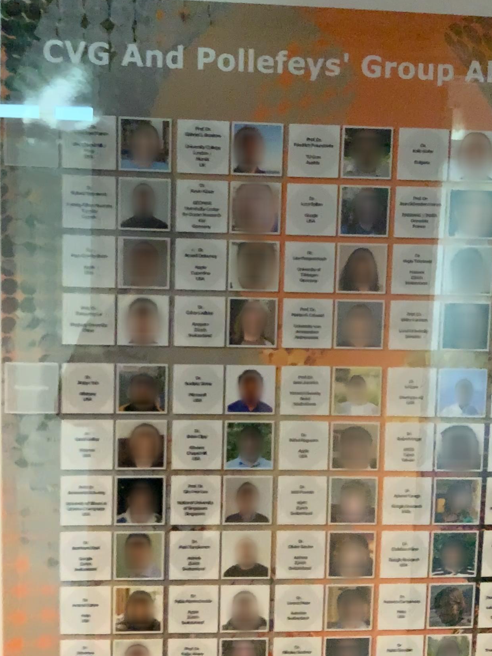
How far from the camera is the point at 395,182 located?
89 cm

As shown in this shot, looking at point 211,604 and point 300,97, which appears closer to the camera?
point 300,97

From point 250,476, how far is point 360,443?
16 cm

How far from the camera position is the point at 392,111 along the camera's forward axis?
876mm

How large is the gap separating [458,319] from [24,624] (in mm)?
753

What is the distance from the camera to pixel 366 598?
94cm

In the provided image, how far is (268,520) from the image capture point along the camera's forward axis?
921 mm

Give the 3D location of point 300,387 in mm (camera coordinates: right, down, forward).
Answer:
(78, 84, 905)

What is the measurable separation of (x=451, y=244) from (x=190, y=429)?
0.45 meters

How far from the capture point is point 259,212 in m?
0.88

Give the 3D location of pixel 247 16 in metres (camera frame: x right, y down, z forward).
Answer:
(0.00, -0.42, 0.85)

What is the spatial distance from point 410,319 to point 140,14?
1.83 feet

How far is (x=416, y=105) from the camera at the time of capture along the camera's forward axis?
878 mm

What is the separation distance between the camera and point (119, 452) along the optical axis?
90 cm

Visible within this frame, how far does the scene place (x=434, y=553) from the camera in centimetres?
94

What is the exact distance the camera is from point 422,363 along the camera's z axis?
0.92 meters

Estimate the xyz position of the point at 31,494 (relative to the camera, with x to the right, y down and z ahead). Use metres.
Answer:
(-0.30, 0.23, 0.89)

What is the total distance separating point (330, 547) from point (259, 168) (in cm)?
55

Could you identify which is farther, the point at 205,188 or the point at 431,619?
the point at 431,619

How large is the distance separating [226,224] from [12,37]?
1.23 ft

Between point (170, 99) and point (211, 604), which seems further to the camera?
point (211, 604)
